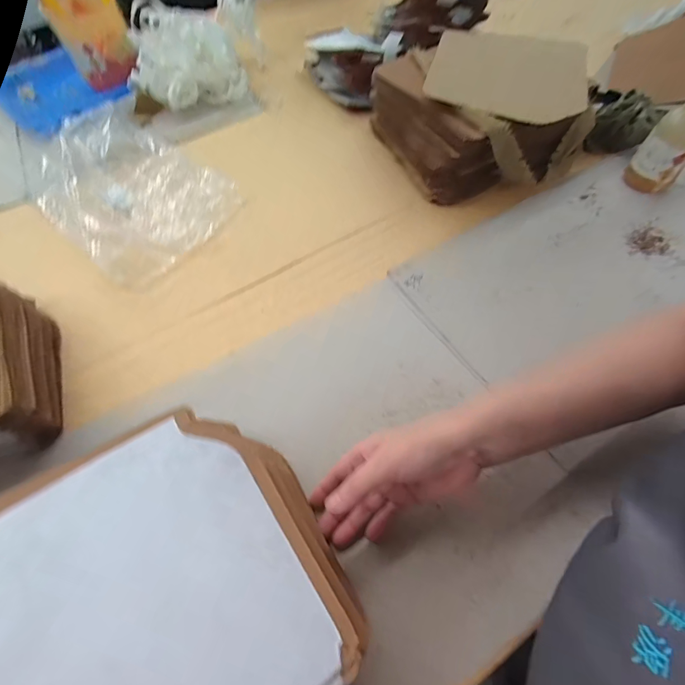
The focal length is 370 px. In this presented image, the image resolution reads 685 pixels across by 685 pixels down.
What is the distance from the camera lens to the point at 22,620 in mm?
238

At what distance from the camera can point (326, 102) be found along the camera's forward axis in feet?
2.17

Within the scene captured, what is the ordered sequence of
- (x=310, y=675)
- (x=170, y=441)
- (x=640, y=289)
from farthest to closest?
(x=640, y=289), (x=170, y=441), (x=310, y=675)

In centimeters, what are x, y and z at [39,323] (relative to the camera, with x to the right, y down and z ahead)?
(-34.5, -2.1, 42.0)

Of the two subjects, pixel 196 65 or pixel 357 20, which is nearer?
pixel 196 65

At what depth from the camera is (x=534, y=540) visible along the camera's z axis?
331 millimetres

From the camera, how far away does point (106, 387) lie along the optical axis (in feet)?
1.39

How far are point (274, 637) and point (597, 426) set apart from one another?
282 mm

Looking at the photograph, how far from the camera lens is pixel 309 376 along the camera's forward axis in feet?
1.45

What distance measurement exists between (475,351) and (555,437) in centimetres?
15.3

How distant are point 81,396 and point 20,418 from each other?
7.2cm

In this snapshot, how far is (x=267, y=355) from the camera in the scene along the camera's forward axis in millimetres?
452

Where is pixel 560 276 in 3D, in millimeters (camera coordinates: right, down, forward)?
(288, -88, 488)

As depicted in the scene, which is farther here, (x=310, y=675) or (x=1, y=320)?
(x=1, y=320)

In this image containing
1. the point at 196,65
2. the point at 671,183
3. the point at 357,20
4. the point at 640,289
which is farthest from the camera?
the point at 357,20

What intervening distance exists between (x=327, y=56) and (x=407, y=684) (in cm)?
85.0

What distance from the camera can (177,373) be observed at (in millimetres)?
433

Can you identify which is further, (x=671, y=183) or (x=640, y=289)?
(x=671, y=183)

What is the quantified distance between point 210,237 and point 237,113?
13.03 inches

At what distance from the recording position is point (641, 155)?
21.42 inches

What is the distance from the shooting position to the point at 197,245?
0.51 metres

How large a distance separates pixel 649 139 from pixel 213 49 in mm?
723

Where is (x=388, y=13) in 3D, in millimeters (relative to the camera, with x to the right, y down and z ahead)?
(86, -619, 694)
